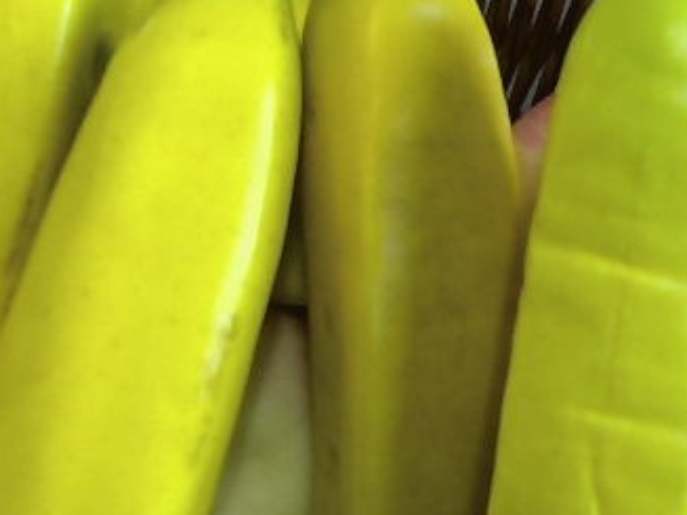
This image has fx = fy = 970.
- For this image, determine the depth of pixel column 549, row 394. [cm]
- ~14.7 cm
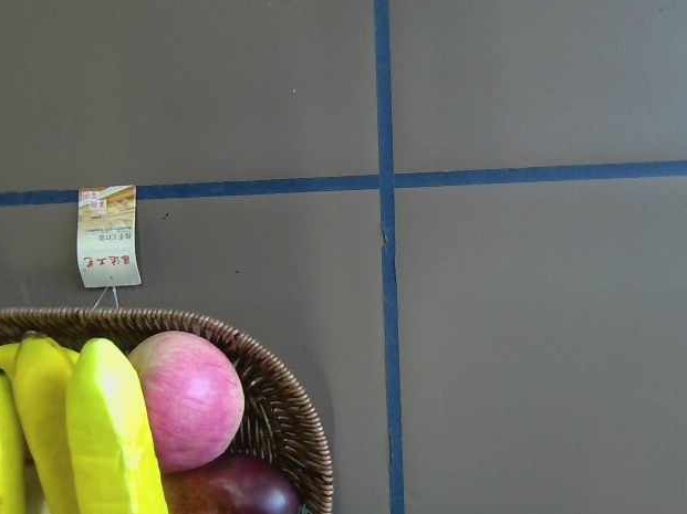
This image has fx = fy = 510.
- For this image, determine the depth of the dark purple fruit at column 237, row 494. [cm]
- ~31.4 cm
